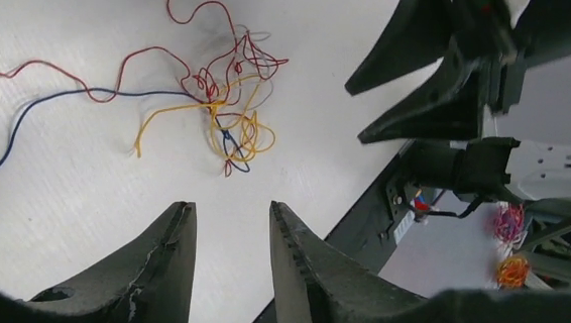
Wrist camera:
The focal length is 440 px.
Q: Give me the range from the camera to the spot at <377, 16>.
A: 54.9 centimeters
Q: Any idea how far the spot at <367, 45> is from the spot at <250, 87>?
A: 20.0 centimeters
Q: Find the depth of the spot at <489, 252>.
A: 98.8 centimeters
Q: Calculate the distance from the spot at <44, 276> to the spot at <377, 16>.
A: 46.0 centimeters
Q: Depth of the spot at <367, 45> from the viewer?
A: 54.2 centimeters
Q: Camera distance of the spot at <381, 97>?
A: 58.2 centimeters
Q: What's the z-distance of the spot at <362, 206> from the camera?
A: 58.2 centimeters
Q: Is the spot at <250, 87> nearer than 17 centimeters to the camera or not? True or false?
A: false
